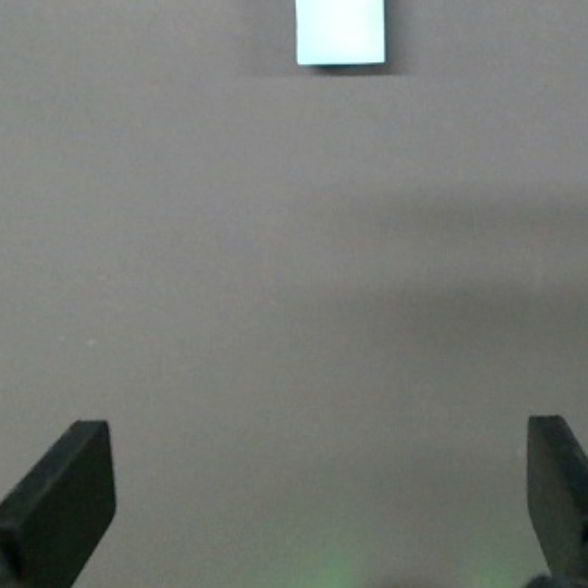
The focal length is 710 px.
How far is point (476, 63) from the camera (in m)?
0.549
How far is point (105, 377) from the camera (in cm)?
61.7
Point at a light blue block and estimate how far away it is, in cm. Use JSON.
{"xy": [339, 8], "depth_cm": 48.4}
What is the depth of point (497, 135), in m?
0.563
